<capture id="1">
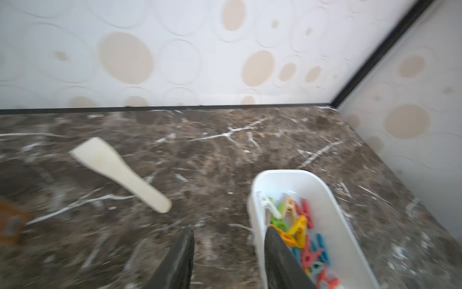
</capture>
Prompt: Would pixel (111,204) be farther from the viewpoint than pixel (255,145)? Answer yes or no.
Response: no

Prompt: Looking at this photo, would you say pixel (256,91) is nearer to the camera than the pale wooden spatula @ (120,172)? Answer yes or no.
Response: no

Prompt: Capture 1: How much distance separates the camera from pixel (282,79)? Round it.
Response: 54 cm

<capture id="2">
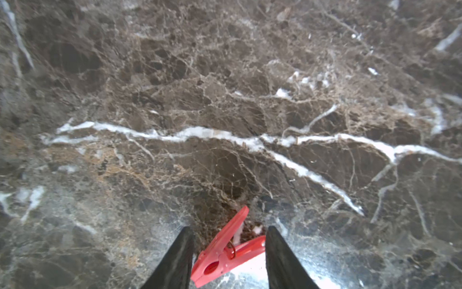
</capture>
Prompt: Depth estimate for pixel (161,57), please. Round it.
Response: 12 cm

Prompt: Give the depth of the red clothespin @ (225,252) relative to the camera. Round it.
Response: 10 cm

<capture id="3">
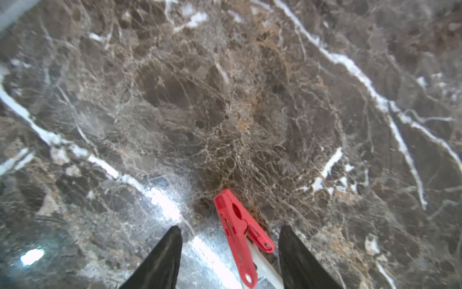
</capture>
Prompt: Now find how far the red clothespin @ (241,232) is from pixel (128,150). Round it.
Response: 10 cm

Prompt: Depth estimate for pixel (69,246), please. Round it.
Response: 12 cm

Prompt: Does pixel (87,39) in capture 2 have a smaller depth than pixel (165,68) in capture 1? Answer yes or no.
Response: yes

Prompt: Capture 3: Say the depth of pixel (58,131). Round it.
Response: 12 cm

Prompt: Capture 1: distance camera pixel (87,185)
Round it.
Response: 28 cm

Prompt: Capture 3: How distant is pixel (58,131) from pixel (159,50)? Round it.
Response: 9 cm

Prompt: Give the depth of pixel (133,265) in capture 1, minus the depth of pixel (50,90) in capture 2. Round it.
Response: 12 cm

